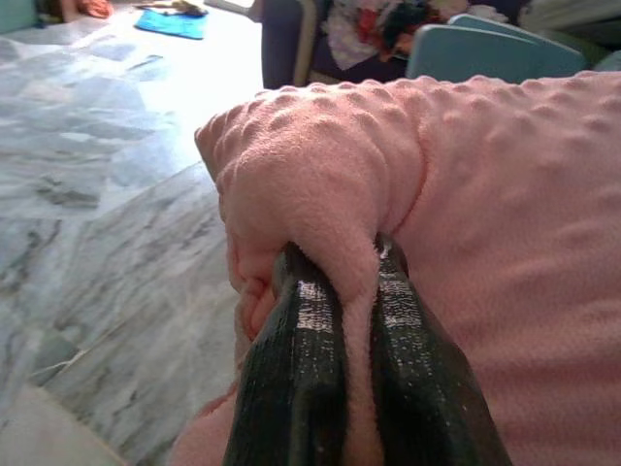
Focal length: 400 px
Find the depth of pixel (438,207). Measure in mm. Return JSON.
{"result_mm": 114}
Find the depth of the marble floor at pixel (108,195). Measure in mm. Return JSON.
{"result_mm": 1209}
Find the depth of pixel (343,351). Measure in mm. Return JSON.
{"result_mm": 62}
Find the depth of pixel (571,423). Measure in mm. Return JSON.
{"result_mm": 79}
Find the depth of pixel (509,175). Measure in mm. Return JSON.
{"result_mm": 120}
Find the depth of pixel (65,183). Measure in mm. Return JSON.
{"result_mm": 1210}
